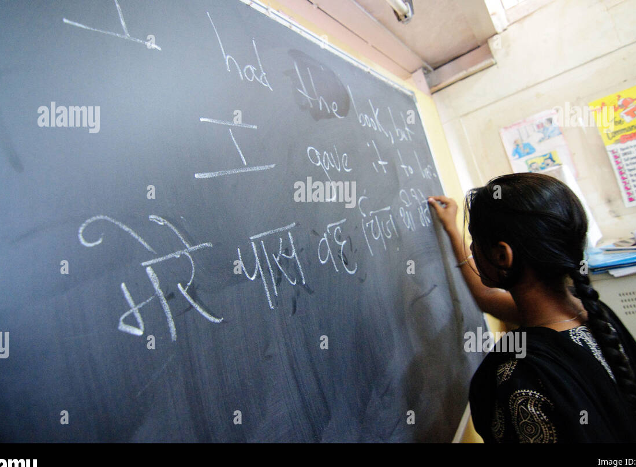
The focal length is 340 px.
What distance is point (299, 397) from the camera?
2.01 ft

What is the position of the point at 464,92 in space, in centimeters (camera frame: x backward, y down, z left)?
(-225, -96, -100)

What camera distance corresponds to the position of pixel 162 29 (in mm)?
571

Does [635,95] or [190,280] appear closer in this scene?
[190,280]

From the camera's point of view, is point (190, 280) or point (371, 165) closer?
point (190, 280)

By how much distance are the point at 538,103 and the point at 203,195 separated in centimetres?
226

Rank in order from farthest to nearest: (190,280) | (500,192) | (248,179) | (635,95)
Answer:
1. (635,95)
2. (500,192)
3. (248,179)
4. (190,280)

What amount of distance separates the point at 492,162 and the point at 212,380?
2.25 m

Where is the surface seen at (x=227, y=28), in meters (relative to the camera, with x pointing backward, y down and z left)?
(-0.70, -0.43, 0.19)

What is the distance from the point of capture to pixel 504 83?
211 cm

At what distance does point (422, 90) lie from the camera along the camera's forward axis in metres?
2.24

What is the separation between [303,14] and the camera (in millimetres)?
1280

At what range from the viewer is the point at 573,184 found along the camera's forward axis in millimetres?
1900

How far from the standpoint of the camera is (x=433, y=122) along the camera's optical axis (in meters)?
2.02

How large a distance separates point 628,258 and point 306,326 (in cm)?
173

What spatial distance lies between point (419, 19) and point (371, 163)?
116 cm

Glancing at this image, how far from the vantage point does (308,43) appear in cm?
95

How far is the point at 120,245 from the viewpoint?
43 centimetres

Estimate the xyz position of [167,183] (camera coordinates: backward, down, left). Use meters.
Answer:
(-0.51, -0.08, 0.22)

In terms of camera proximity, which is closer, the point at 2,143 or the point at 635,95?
the point at 2,143

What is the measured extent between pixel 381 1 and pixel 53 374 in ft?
5.38

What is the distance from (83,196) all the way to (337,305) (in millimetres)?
508

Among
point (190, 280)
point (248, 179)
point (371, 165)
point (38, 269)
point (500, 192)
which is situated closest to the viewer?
point (38, 269)
